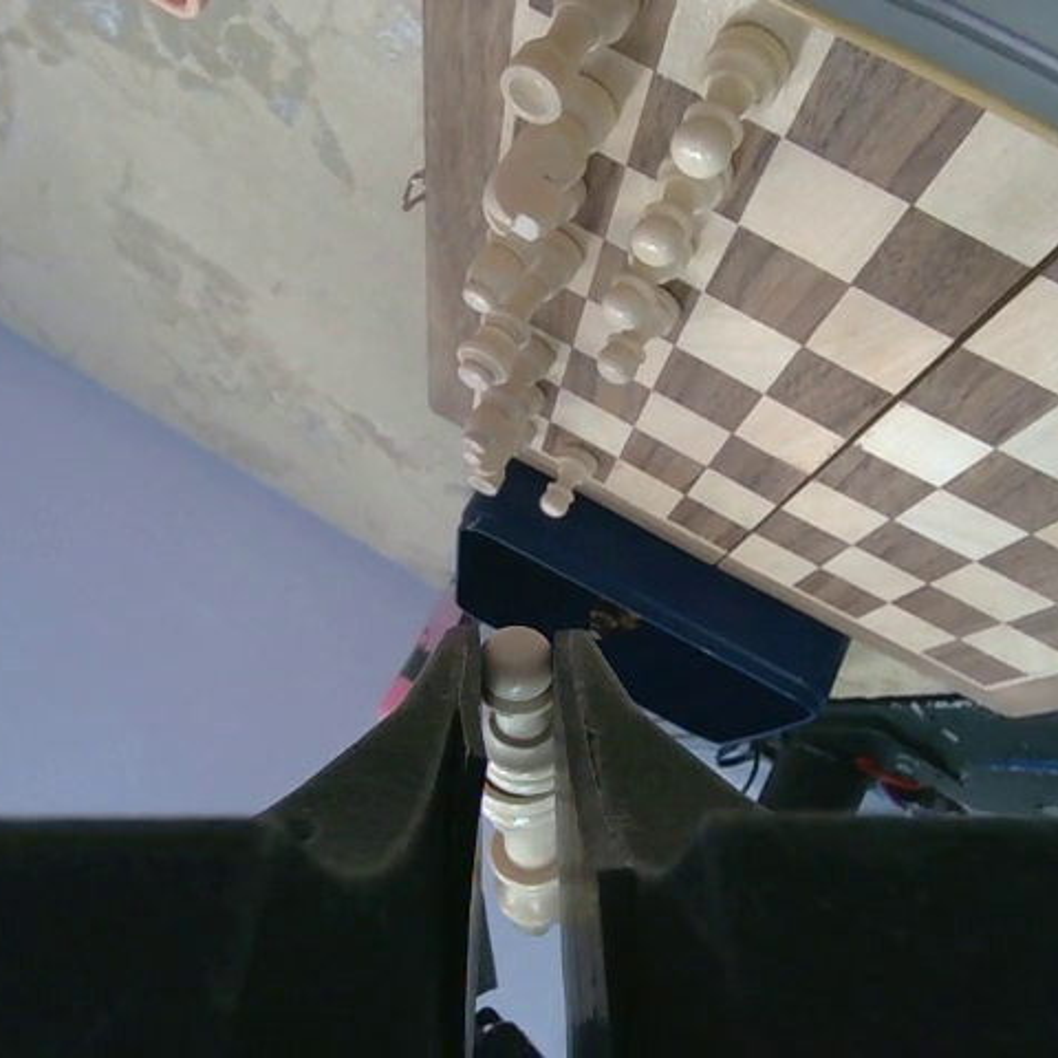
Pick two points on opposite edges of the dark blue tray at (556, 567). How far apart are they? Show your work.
True span ≈ 17.6 cm
Edge pixels: (462, 521), (817, 709)
Span in the image = sqrt((817 - 462)^2 + (709 - 521)^2) = 402 px
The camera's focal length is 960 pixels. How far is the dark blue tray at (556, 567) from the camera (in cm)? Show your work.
Distance = focal length * true span / span in the image = 960 * 17.6 / 402 = 42.0 cm
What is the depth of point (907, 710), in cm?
53.3
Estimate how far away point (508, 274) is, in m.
0.23
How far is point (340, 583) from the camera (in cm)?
86.5
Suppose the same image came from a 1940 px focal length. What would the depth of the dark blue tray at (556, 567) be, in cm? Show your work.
Distance = focal length * true span / span in the image = 1940 * 17.6 / 402 = 84.9 cm
